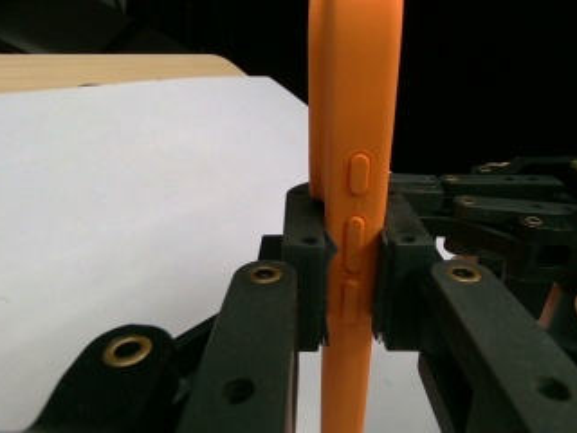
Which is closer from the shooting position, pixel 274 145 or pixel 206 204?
pixel 206 204

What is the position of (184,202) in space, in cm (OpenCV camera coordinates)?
(-8.5, -1.1, 32.9)

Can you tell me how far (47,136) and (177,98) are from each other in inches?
5.89

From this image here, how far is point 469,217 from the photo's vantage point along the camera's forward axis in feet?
0.424

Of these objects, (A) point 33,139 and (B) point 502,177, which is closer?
(B) point 502,177

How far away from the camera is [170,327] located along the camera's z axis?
0.247 metres

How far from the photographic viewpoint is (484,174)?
16.7 centimetres

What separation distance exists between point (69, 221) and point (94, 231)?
0.058 feet

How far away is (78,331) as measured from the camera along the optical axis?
225 millimetres

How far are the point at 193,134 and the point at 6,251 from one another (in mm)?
205

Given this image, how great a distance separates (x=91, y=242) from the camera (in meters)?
0.269

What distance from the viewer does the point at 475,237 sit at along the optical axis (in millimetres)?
128

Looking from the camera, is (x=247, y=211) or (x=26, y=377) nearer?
(x=26, y=377)

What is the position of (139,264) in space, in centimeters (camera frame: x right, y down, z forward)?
(-10.0, 3.2, 27.1)

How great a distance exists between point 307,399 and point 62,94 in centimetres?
33.5

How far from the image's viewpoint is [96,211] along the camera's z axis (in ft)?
0.947

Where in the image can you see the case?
[357, 109]

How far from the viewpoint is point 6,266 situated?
0.776 feet
